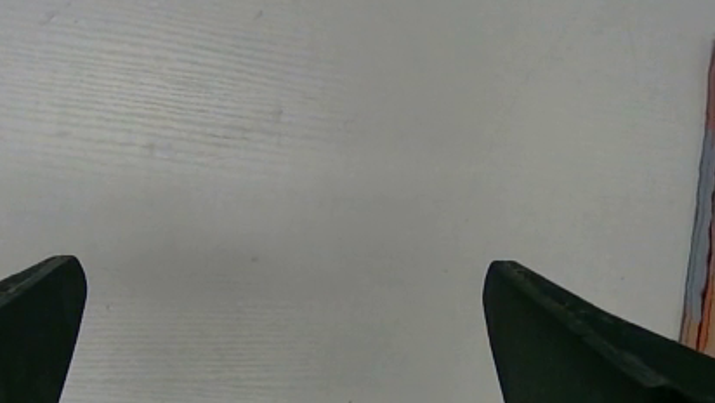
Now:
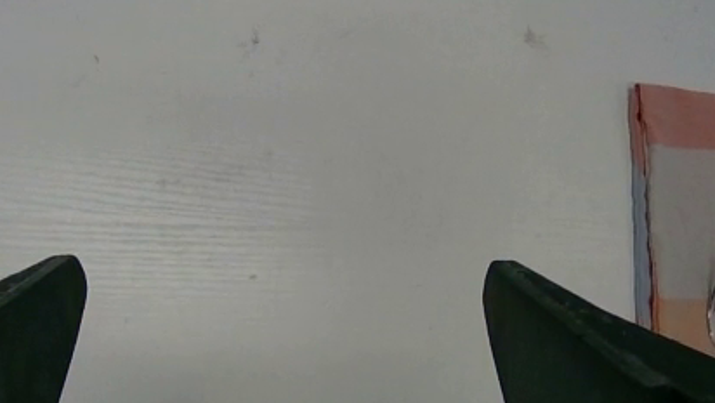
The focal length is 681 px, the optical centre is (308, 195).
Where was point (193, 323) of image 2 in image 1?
[185, 311]
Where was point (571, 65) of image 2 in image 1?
[651, 9]
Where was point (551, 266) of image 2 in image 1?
[596, 252]
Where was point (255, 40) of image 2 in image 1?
out of view
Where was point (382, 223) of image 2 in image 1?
[407, 199]
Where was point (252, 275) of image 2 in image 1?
[253, 257]
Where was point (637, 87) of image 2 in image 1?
out of view
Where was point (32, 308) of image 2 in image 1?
on the gripper
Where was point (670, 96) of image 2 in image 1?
out of view
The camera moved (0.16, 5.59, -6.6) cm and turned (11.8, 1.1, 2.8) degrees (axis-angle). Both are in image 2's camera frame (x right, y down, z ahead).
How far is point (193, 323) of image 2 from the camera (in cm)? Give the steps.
In image 1: (185, 311)
Lens distortion: small
Corrected for the turn = (185, 311) rotated by (-11.8, -1.1, -2.8) degrees = (173, 470)
Parallax in y = 470 - 323 = 147 px
Pixels from centre = 470 - 195 = 275 px
Depth = (focal length * move down - pixels from centre * move ahead) / parallax = (681 * 5.59 - 275 * (-6.6)) / 147 = (3806.79 - (-1815)) / 147 = 5621.79 / 147 = 38.2 cm
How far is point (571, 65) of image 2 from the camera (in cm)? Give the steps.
In image 1: (651, 9)
Lens distortion: small
Corrected for the turn = (651, 9) rotated by (-11.8, -1.1, -2.8) degrees = (617, 139)
Parallax in y = 139 - 65 = 74 px
Pixels from centre = 139 - 195 = -56 px
Depth = (focal length * move down - pixels from centre * move ahead) / parallax = (681 * 5.59 - (-56) * (-6.6)) / 74 = (3806.79 - 369.6) / 74 = 3437.19 / 74 = 46.4 cm
